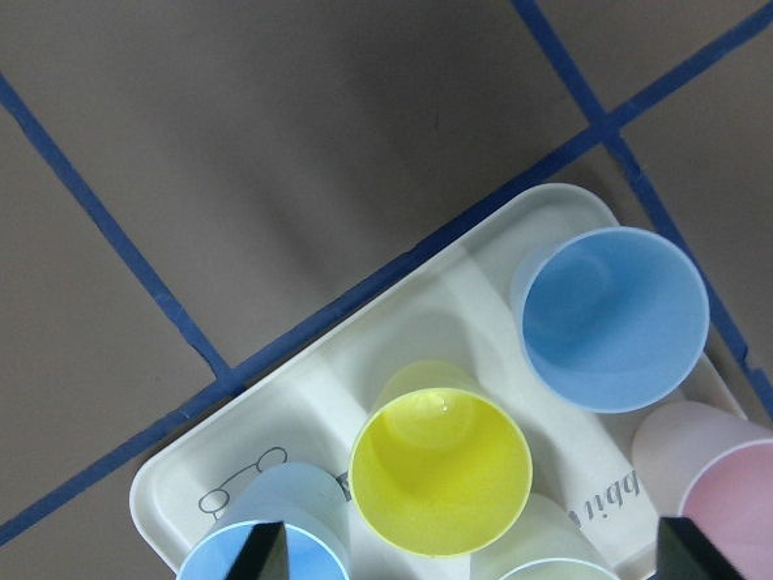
1. The pink cup near (743, 502) on the left side of the tool?
[A] Yes
[B] No
[B]
2. Is the bright yellow IKEA cup near (440, 474) less than 27 centimetres from the gripper's fingertips?
[A] No
[B] Yes
[B]
3. Moving forward 7.3 centimetres along where it's aimed, does the hand stay short of the cream tray near (171, 485)?
[A] Yes
[B] No
[A]
4. How far in the gripper's pointing direction does the pink cup near (743, 502) lie beyond the fingertips?
[A] 47 centimetres
[B] 26 centimetres
[C] 8 centimetres
[D] 14 centimetres
[D]
